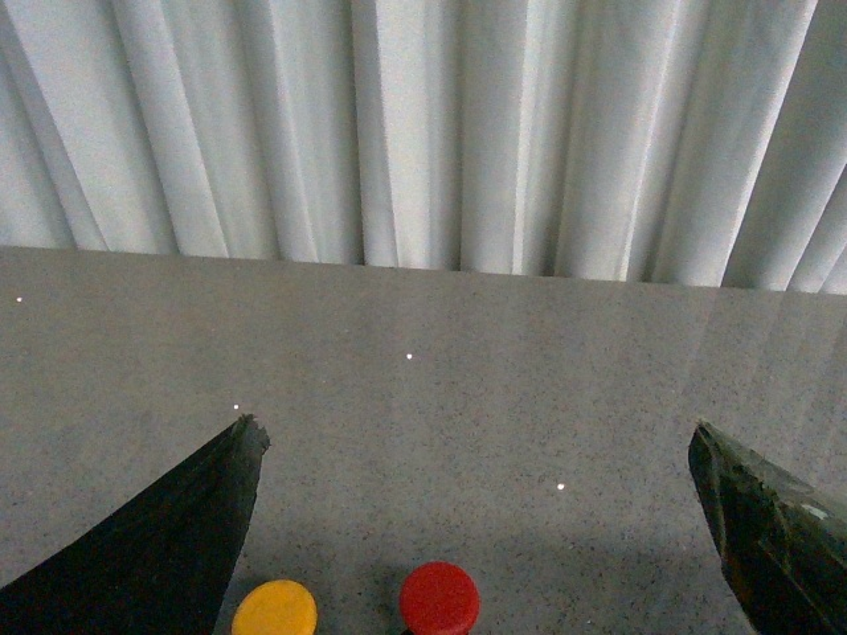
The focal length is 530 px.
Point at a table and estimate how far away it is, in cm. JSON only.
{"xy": [530, 372], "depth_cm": 52.8}
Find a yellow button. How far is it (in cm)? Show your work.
Position in the image: (274, 613)
Opposite edges: (238, 607), (315, 607)
Size in pixels = 315 - 238 = 77 px
Actual size: about 3.6 cm
Depth = focal length * actual size / size in pixels = 530 * 3.6 / 77 = 24.8 cm
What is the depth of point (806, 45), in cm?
54.3
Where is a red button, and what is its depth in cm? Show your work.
Position in the image: (440, 599)
Opposite edges: (400, 597), (479, 597)
Size in pixels = 479 - 400 = 79 px
Actual size: about 3.7 cm
Depth = focal length * actual size / size in pixels = 530 * 3.7 / 79 = 24.8 cm
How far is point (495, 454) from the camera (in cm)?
42.8
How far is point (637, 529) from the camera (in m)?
0.365
